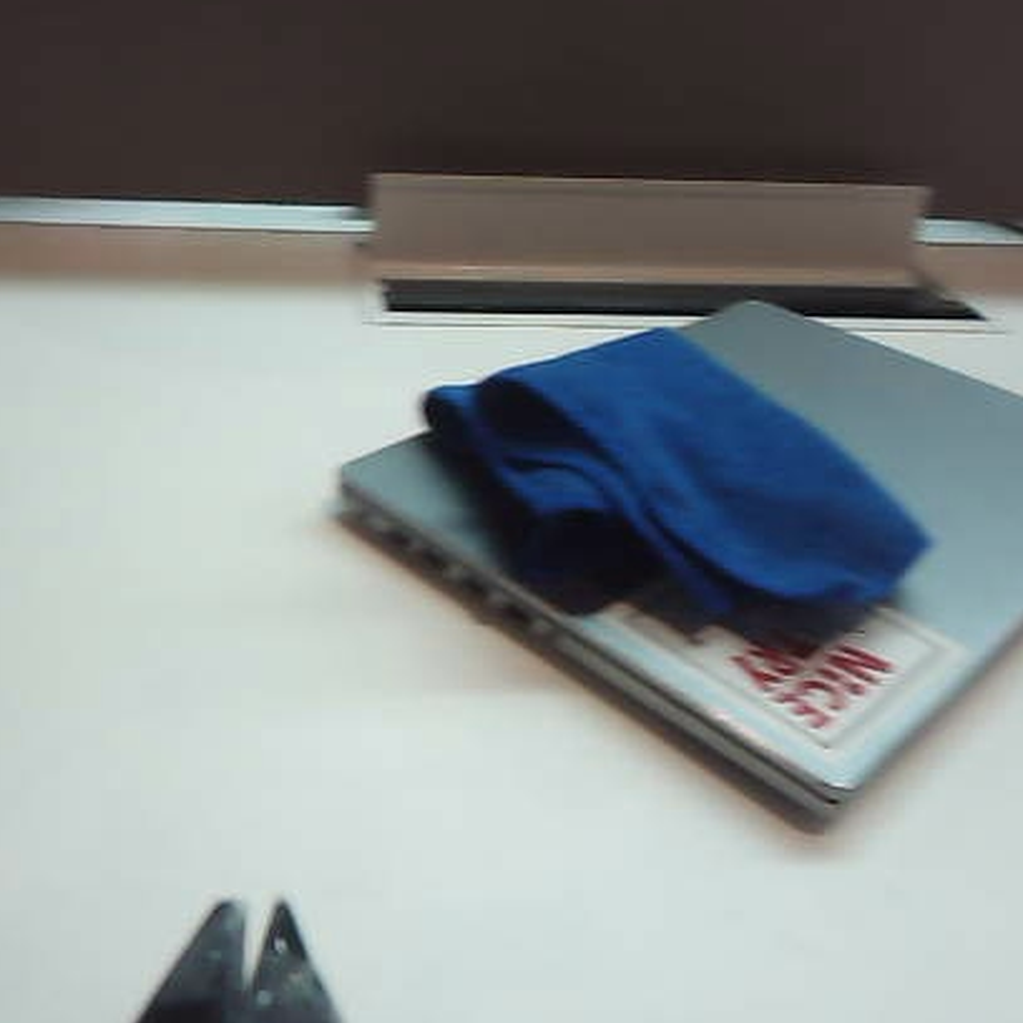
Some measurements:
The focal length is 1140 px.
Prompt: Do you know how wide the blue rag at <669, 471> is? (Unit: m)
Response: roughly 0.152 m

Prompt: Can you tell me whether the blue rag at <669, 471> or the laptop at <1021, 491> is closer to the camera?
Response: the blue rag

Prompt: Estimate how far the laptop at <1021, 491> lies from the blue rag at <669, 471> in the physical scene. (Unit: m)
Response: roughly 0.181 m

